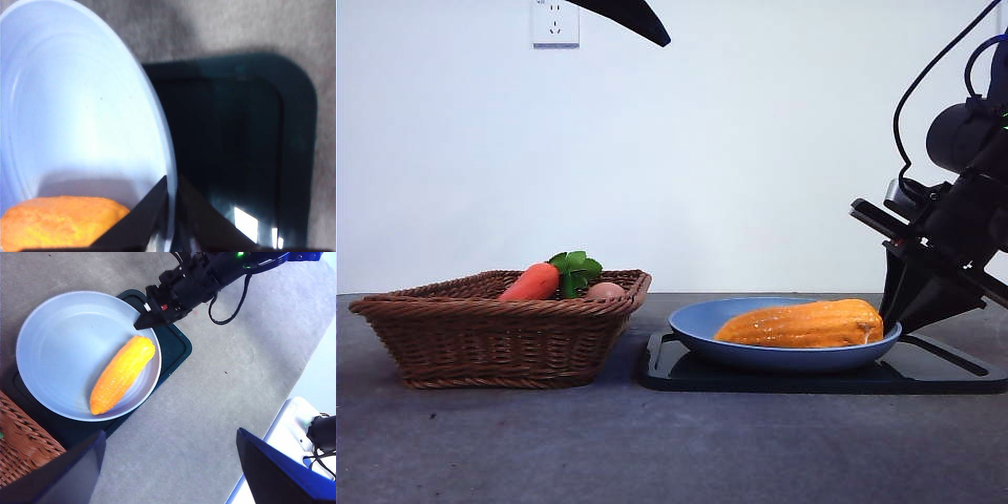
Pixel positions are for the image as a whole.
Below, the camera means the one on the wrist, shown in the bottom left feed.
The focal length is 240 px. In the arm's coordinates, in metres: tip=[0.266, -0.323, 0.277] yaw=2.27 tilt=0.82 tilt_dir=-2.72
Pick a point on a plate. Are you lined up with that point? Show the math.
Plate: pixel (63, 352)
Where the gripper would land if lowered straight down: (125, 467)
Offset right in the picture ≈ -0.107 m
Offset up in the picture ≈ 0.163 m
Picture right, in the arm's axes = (cos(yaw), sin(yaw)) = (cos(2.27), sin(2.27)) = (-0.644, 0.765)
Picture up, in the arm's axes = (-sin(yaw), cos(yaw)) = (-0.765, -0.644)
Move = offset right × picture right + offset up × picture up = -0.107 × (-0.644, 0.765) + 0.163 × (-0.765, -0.644) = (-0.056, -0.187) m
Target = tip + move = (0.266, -0.323) + (-0.056, -0.187) = (0.210, -0.510) m
Distance to move = √((-0.056)² + (-0.187)²) = 0.195 m
Lined up (within 0.02 m)? 0.195 ≥ 0.02, so no
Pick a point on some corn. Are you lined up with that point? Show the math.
Corn: pixel (122, 373)
Where the gripper would land if lowered straight down: (125, 467)
Offset right in the picture ≈ -0.018 m
Offset up in the picture ≈ 0.123 m
Picture right, in the arm's axes = (cos(yaw), sin(yaw)) = (cos(2.27), sin(2.27)) = (-0.644, 0.765)
Picture up, in the arm's axes = (-sin(yaw), cos(yaw)) = (-0.765, -0.644)
Move = offset right × picture right + offset up × picture up = -0.018 × (-0.644, 0.765) + 0.123 × (-0.765, -0.644) = (-0.083, -0.093) m
Target = tip + move = (0.266, -0.323) + (-0.083, -0.093) = (0.183, -0.416) m
Distance to move = √((-0.083)² + (-0.093)²) = 0.125 m
Lined up (within 0.02 m)? 0.125 ≥ 0.02, so no
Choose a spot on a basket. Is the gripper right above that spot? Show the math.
Basket: pixel (20, 446)
Where the gripper would land if lowered straight down: (125, 467)
Offset right in the picture ≈ -0.130 m
Offset up in the picture ≈ 0.021 m
Picture right, in the arm's axes = (cos(yaw), sin(yaw)) = (cos(2.27), sin(2.27)) = (-0.644, 0.765)
Picture up, in the arm's axes = (-sin(yaw), cos(yaw)) = (-0.765, -0.644)
Move = offset right × picture right + offset up × picture up = -0.130 × (-0.644, 0.765) + 0.021 × (-0.765, -0.644) = (0.068, -0.113) m
Target = tip + move = (0.266, -0.323) + (0.068, -0.113) = (0.334, -0.436) m
Distance to move = √(0.068² + (-0.113)²) = 0.132 m
Lined up (within 0.02 m)? 0.132 ≥ 0.02, so no
